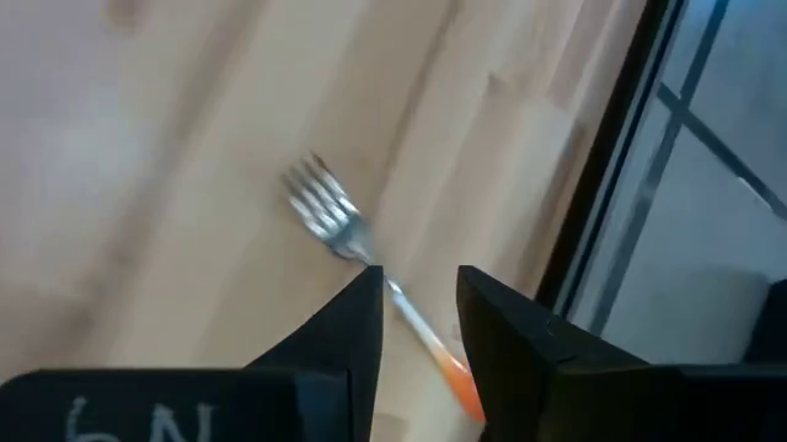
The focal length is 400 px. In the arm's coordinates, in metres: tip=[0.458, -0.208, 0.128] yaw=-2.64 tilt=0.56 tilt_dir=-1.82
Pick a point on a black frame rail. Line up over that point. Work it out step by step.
Black frame rail: at (616, 172)
Spot straight below the gripper: (322, 262)
Offset right in the picture ≈ 0.216 m
Offset up in the picture ≈ 0.061 m
Picture right, in the arm's axes = (cos(yaw), sin(yaw)) = (cos(-2.64), sin(-2.64)) = (-0.877, -0.481)
Picture up, in the arm's axes = (-sin(yaw), cos(yaw)) = (0.481, -0.877)
Move = offset right × picture right + offset up × picture up = 0.216 × (-0.877, -0.481) + 0.061 × (0.481, -0.877) = (-0.160, -0.157) m
Target = tip + move = (0.458, -0.208) + (-0.160, -0.157) = (0.298, -0.365) m
Distance to move = √((-0.160)² + (-0.157)²) = 0.224 m
Lined up before the move (within 0.02 m)? 0.224 ≥ 0.02, so no
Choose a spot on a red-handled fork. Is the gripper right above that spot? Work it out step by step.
Red-handled fork: at (331, 219)
Spot straight below the gripper: (322, 262)
Offset right in the picture ≈ 0.004 m
Offset up in the picture ≈ 0.023 m
Picture right, in the arm's axes = (cos(yaw), sin(yaw)) = (cos(-2.64), sin(-2.64)) = (-0.877, -0.481)
Picture up, in the arm's axes = (-sin(yaw), cos(yaw)) = (0.481, -0.877)
Move = offset right × picture right + offset up × picture up = 0.004 × (-0.877, -0.481) + 0.023 × (0.481, -0.877) = (0.008, -0.022) m
Target = tip + move = (0.458, -0.208) + (0.008, -0.022) = (0.466, -0.230) m
Distance to move = √(0.008² + (-0.022)²) = 0.023 m
Lined up (within 0.02 m)? 0.023 ≥ 0.02, so no
